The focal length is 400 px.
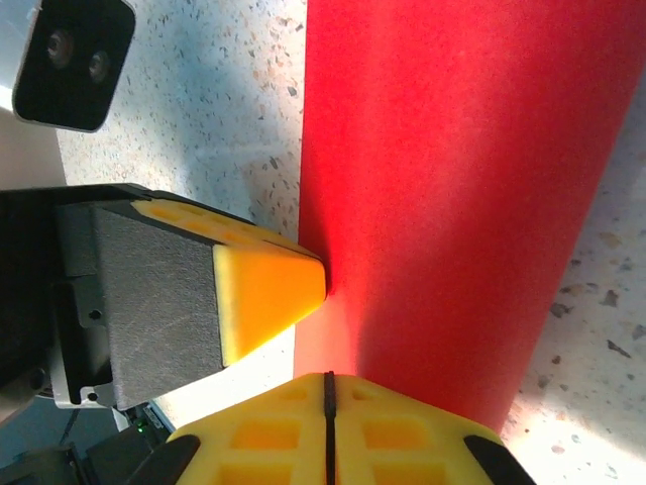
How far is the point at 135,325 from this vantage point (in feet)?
0.354

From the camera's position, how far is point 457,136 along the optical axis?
0.072 metres

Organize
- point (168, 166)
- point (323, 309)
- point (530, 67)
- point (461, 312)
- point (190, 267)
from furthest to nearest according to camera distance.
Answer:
point (168, 166) > point (323, 309) > point (190, 267) > point (461, 312) > point (530, 67)

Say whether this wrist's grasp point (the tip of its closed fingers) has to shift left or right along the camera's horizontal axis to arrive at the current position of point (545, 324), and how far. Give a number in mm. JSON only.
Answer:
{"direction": "right", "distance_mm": 46}

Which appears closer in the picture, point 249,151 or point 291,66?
point 291,66

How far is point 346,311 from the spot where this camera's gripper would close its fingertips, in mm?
30

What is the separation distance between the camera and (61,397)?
0.116 meters

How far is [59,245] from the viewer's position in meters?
0.111

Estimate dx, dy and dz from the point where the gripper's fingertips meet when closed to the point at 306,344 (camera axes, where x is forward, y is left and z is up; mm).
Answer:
(57, 8, -2)

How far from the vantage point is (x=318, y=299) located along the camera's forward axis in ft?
0.415

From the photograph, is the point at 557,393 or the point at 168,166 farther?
the point at 168,166

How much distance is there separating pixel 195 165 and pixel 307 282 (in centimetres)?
9.8

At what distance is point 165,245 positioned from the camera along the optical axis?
10.3 centimetres

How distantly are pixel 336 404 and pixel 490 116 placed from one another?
0.058 meters

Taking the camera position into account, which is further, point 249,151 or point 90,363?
point 249,151

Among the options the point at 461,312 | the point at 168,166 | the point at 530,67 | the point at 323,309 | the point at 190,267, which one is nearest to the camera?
the point at 530,67

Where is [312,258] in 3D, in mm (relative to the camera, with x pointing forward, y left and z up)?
(124, 4, -4)

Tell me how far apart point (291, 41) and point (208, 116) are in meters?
0.062

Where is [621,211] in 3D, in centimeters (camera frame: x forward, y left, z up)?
(6.8, -5.2, 0.6)

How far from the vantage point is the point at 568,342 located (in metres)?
0.081

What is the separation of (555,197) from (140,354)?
0.353ft

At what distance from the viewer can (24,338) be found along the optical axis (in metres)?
0.104

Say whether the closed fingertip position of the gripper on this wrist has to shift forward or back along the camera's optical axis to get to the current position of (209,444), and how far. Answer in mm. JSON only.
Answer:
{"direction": "back", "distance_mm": 33}

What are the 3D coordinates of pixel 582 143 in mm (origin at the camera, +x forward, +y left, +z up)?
(64, -42, 17)

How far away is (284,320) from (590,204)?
83 millimetres

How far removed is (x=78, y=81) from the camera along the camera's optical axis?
11.5 centimetres
